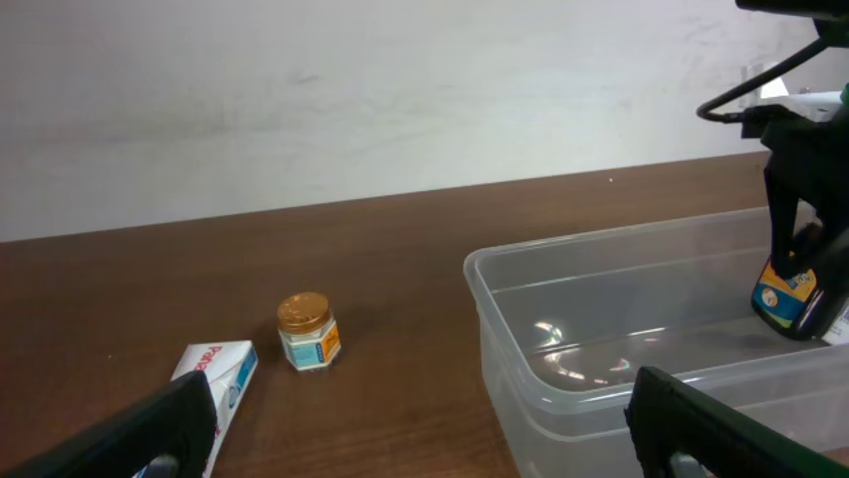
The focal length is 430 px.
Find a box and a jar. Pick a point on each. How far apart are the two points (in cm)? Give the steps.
Box: at (602, 303), depth ≈ 32.2 cm
Jar: at (308, 331), depth ≈ 31.8 cm
Offset across the image ≈ 22.0 cm
Depth offset = 32.2 - 31.8 = 0.4 cm
Distance = √(offset across the image² + depth offset²) = √(22.0² + 0.4²) = 22.0 cm
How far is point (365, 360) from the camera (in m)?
0.34
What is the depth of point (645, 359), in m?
0.32
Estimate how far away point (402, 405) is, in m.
0.30
